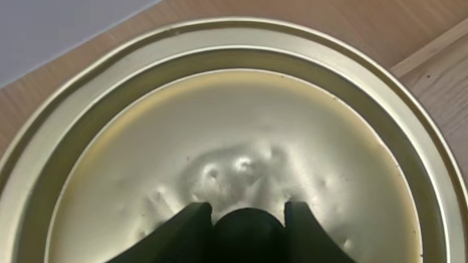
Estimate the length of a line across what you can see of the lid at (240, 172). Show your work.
True size ~ 16.0 cm
Edge pixels: (2, 160), (463, 184)
Size in the image = sqrt((463 - 2)**2 + (184 - 160)**2) = 462 px
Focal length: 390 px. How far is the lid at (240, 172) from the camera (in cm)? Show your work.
Depth = focal length * true size / size in the image = 390 * 16.0 / 462 = 13.5 cm
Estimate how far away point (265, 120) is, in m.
0.149
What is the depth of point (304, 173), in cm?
14.7
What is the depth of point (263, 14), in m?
0.282
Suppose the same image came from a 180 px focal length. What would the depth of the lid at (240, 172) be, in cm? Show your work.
Depth = focal length * true size / size in the image = 180 * 16.0 / 462 = 6.2 cm
